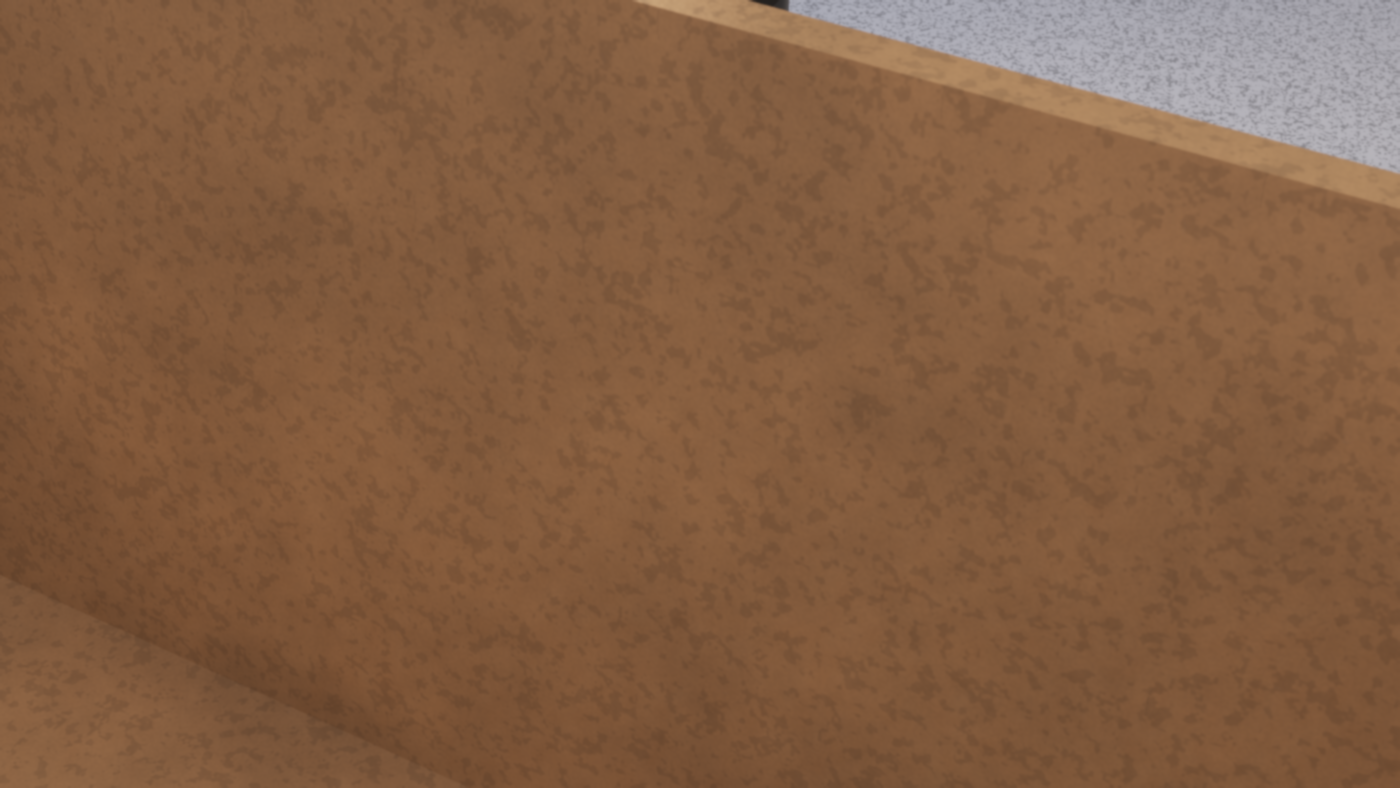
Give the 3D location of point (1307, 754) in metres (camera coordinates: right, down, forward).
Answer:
(0.110, 0.065, 0.372)

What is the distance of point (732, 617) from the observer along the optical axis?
1.404ft

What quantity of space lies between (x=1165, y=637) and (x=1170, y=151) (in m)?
0.096

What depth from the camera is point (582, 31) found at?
1.222 feet

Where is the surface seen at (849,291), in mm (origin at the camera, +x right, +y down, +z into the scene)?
(27, -18, 372)

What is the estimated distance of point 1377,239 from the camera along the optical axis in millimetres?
317

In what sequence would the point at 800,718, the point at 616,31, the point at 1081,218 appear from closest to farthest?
the point at 1081,218 → the point at 616,31 → the point at 800,718

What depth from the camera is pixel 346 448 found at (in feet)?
1.517

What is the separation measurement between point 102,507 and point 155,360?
59 millimetres

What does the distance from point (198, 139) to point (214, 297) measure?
0.040 meters

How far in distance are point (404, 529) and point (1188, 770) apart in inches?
7.15

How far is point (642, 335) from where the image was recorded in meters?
0.402

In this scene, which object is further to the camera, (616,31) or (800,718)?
(800,718)

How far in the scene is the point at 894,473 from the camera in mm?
387

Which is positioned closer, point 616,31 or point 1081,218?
point 1081,218

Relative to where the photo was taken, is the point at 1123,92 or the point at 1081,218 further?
the point at 1123,92

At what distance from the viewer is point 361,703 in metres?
0.507

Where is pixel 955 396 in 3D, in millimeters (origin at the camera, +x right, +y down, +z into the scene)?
(46, 0, 372)

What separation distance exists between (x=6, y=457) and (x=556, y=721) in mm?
167

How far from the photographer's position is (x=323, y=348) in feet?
1.475

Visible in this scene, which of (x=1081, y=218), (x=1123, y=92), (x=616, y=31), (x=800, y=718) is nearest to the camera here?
(x=1081, y=218)

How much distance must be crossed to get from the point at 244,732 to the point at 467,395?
0.438ft

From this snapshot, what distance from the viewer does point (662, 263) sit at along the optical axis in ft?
1.280
